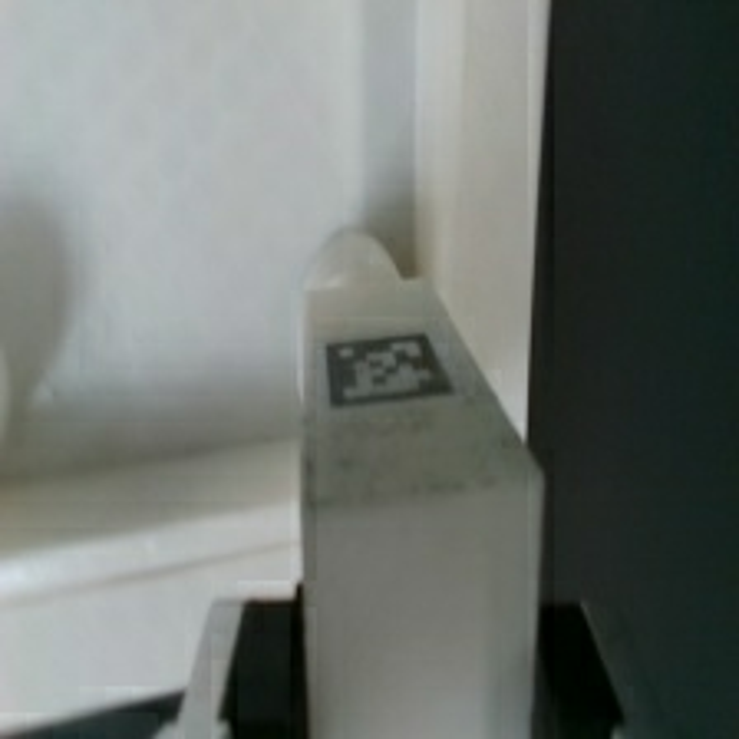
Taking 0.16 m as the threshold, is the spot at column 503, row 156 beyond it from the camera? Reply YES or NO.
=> NO.
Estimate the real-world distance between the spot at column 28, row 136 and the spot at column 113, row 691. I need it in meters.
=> 0.086 m or so.
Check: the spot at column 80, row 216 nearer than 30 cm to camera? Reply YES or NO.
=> YES.
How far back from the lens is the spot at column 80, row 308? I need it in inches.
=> It's roughly 5.8 in from the lens.
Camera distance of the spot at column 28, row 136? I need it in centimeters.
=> Estimated at 13.7 cm.
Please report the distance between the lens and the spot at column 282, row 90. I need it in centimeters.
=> Depth: 14.4 cm.
